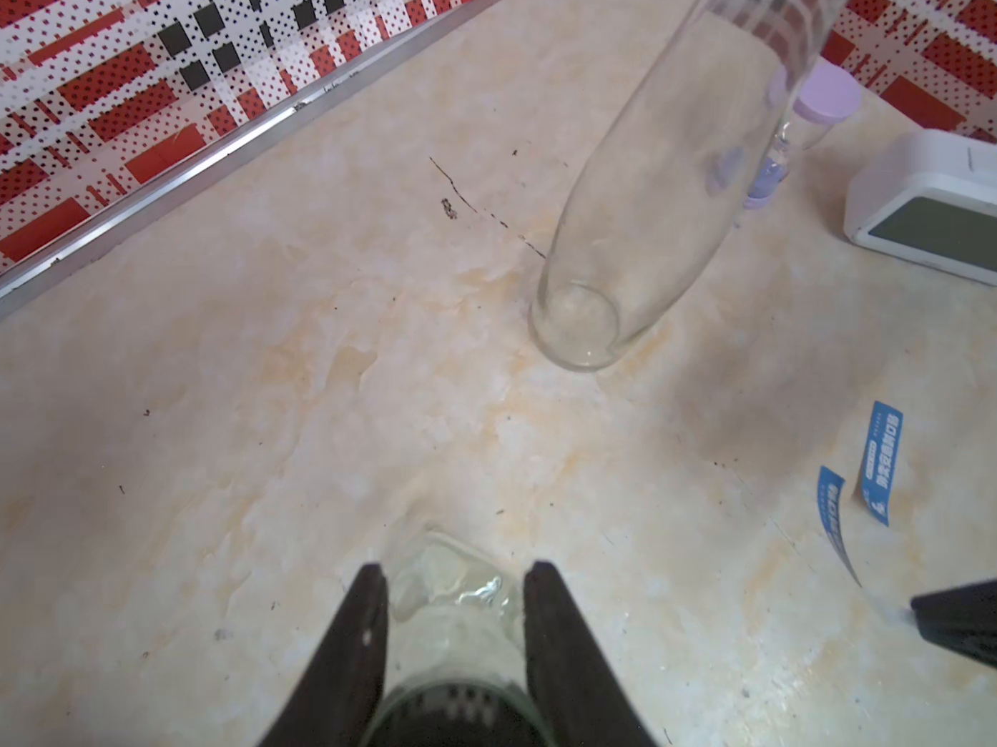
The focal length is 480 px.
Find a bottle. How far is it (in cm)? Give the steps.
Position in the image: (725, 119)
Edges: (645, 77), (766, 149)
Span in the image = √((766 - 645)² + (149 - 77)²) = 141 px
True span ≈ 5.0 cm
Distance from the camera = focal length · true span / span in the image = 480 · 5.0 / 141 = 17.0 cm
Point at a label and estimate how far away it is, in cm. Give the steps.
Position in the image: (887, 420)
Edges: (872, 514), (887, 405)
Span in the image = √((887 - 872)² + (514 - 405)²) = 110 px
True span ≈ 7.3 cm
Distance from the camera = focal length · true span / span in the image = 480 · 7.3 / 110 = 31.9 cm
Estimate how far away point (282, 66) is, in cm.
45.1
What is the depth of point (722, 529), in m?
0.311
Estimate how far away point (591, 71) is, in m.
0.451
